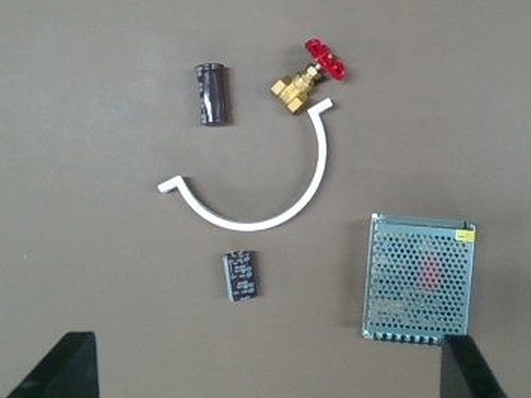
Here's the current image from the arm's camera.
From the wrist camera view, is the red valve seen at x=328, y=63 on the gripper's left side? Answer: nope
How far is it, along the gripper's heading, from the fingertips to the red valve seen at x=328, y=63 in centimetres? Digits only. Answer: 42.6
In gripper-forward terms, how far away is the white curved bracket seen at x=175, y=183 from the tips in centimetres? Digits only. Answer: 43.2
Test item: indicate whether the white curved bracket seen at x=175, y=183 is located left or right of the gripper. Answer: left
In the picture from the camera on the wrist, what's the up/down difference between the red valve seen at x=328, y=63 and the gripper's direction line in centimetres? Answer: up 10.7
